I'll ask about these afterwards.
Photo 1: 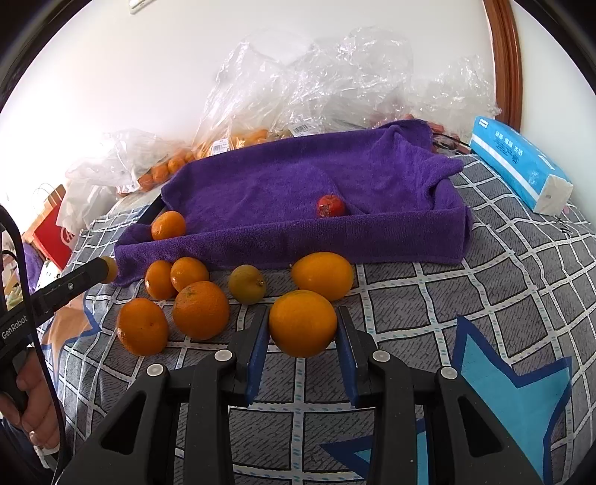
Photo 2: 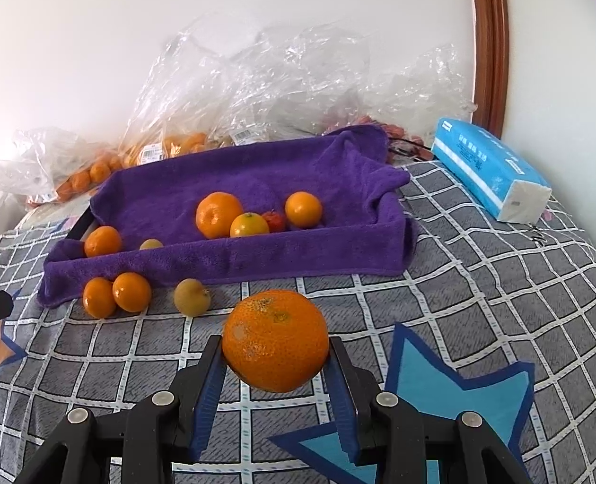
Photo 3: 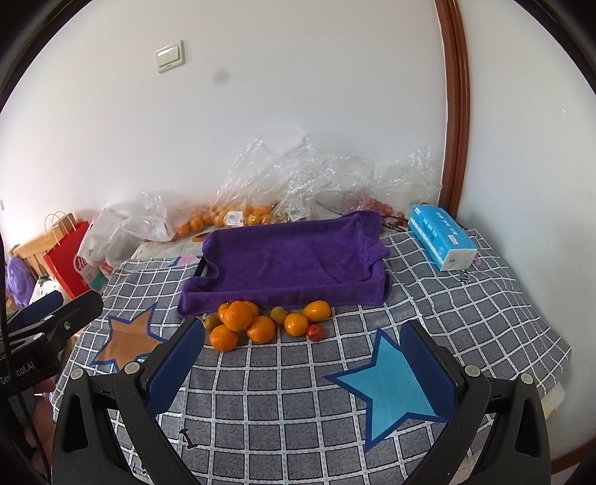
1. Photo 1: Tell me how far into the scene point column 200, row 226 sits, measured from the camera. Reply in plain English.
23 centimetres or so.
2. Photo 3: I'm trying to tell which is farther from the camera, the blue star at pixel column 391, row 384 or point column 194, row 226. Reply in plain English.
Point column 194, row 226 is further away.
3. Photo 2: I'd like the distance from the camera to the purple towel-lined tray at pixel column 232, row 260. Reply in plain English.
21 centimetres from the camera.
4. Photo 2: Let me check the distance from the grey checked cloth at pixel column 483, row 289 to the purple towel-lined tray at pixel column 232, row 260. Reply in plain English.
It's about 19 centimetres.
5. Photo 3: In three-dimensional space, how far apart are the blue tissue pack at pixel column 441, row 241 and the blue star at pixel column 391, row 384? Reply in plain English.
Around 27 centimetres.
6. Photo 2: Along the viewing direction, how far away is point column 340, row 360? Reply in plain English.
Point column 340, row 360 sits about 9 centimetres away.
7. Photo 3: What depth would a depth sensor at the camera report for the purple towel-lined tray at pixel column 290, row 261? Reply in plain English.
Close to 44 centimetres.
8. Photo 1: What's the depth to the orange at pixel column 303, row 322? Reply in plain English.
Roughly 10 centimetres from the viewpoint.
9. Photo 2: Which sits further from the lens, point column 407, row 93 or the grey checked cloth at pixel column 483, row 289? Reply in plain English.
Point column 407, row 93 is further.
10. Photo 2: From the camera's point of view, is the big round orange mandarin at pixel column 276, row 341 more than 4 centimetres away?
Yes
